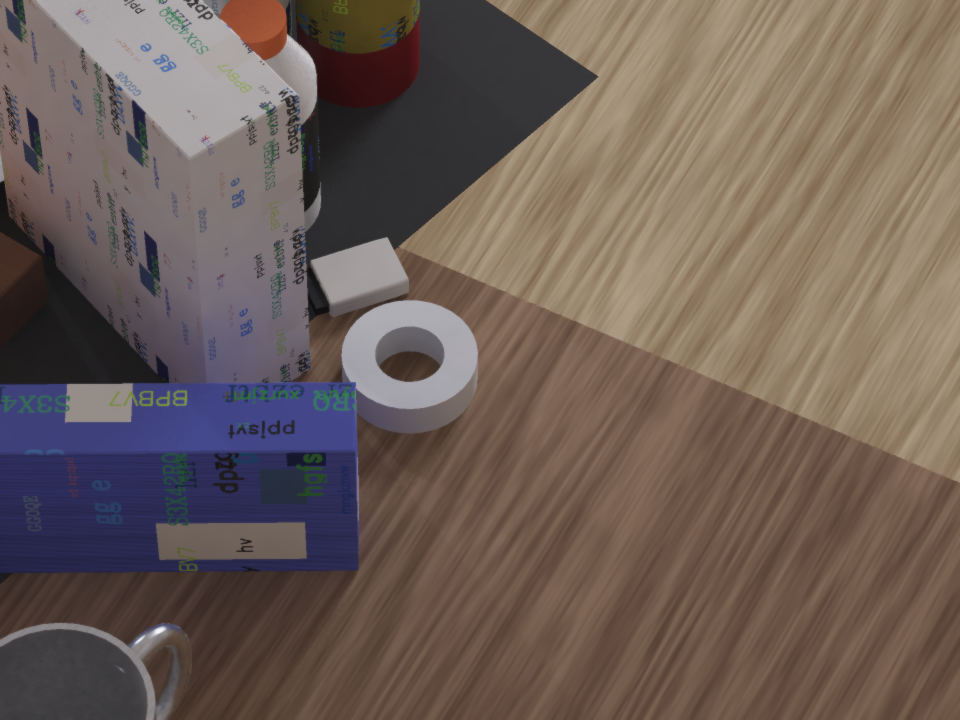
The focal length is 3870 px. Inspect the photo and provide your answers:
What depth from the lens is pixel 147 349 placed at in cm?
178.5

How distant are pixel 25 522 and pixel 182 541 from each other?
2.74 inches

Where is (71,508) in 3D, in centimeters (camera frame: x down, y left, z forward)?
(6.5, 17.8, 168.5)

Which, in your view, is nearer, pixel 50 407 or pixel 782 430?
pixel 50 407

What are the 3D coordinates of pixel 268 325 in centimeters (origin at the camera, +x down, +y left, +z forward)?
(-1.6, 9.5, 174.5)

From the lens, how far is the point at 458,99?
6.218 ft

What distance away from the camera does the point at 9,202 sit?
6.026 ft

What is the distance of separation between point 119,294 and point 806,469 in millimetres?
324

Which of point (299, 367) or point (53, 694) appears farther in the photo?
point (299, 367)

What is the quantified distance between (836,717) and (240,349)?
313mm

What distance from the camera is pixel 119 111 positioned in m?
1.655

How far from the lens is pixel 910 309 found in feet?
8.902

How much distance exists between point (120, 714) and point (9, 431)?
133mm

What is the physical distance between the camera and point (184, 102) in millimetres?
1637

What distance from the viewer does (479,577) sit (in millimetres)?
1727

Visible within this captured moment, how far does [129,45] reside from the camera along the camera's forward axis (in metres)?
1.655

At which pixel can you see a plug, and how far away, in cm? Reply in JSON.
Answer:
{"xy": [355, 278], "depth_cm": 181.4}
